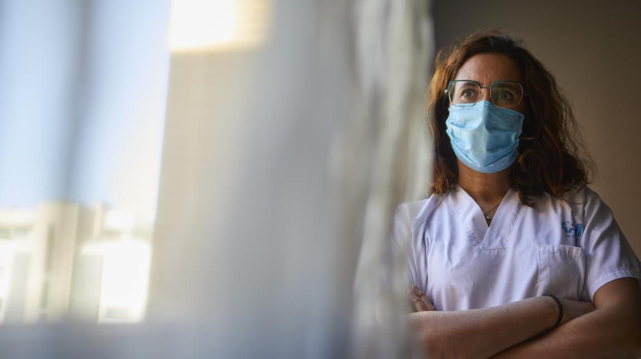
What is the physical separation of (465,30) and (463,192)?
59.0 inches

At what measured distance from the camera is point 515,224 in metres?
0.97

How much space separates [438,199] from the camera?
1.06m

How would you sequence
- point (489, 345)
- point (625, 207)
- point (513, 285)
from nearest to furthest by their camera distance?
1. point (489, 345)
2. point (513, 285)
3. point (625, 207)

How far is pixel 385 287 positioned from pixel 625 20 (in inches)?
96.8

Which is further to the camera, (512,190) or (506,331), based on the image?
(512,190)

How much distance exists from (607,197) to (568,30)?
28.9 inches

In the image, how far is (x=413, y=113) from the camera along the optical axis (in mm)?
215

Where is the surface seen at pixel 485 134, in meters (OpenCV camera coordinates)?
(0.33, -0.09, 1.03)

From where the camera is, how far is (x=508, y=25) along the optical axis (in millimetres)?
2295

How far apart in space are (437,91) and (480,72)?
115 mm

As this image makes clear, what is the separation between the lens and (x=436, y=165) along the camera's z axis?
1106 millimetres

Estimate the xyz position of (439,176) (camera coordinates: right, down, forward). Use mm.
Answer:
(250, -6, 1084)

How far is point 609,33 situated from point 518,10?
1.27 feet

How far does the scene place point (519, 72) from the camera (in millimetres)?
1115

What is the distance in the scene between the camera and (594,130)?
7.07ft

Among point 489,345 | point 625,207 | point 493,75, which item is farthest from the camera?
point 625,207

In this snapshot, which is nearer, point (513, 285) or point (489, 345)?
point (489, 345)

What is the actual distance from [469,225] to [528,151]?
22cm

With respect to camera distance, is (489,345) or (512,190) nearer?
(489,345)

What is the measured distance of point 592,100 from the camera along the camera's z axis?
2.17 metres

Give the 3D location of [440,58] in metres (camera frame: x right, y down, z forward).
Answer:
(0.30, -0.30, 1.28)

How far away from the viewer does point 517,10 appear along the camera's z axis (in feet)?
7.56
